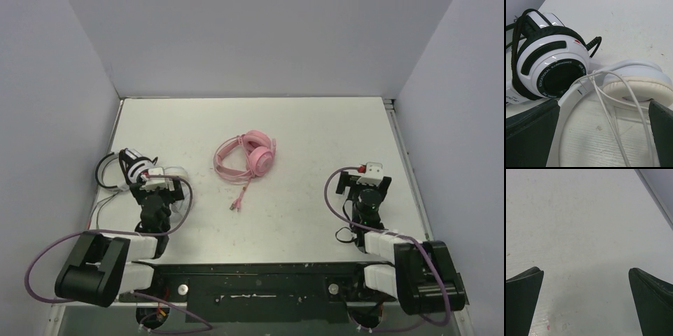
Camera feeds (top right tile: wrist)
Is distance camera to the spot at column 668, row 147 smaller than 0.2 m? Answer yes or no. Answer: yes
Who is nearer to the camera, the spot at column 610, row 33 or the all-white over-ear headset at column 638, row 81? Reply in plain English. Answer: The all-white over-ear headset at column 638, row 81 is closer.
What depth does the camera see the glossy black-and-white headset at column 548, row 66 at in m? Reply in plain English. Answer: Close to 0.179 m.
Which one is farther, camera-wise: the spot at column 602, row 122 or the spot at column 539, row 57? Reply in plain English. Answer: The spot at column 602, row 122.
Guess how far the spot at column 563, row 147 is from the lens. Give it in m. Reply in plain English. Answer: 0.210 m, roughly.
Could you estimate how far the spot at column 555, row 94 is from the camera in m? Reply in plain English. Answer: It's 0.216 m away.
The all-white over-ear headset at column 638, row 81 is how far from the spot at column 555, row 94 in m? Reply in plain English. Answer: I'd say 0.117 m.
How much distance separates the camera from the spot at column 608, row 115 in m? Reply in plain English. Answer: Looks like 0.213 m.
